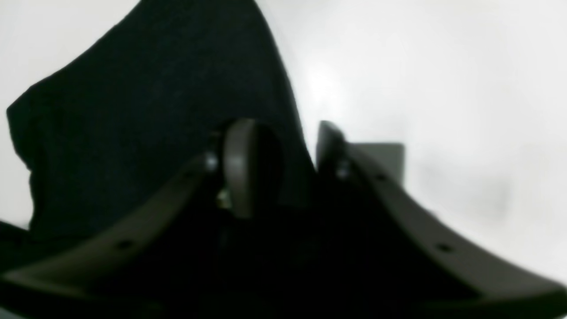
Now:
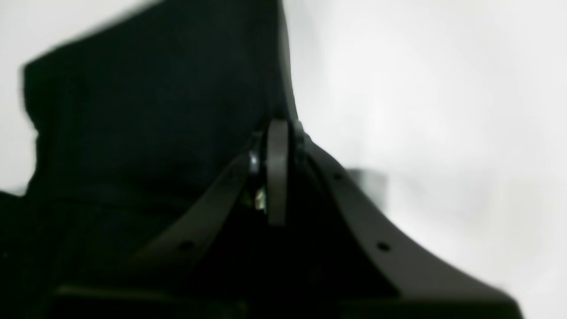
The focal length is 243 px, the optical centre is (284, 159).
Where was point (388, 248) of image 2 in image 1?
on the gripper
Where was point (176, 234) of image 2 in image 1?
on the gripper
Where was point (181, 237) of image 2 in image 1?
on the gripper
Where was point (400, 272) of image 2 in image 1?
on the gripper
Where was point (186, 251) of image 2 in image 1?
on the gripper
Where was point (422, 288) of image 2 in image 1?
on the gripper
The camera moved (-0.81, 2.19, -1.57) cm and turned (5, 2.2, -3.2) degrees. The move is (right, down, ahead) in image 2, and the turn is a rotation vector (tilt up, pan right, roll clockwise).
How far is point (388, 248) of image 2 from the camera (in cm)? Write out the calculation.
Same point in image 1: it moves with the camera, so can't triangulate
Depth ≈ 5.8 cm
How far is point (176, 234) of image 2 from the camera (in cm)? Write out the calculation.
Same point in image 1: it moves with the camera, so can't triangulate
Depth ≈ 6.2 cm
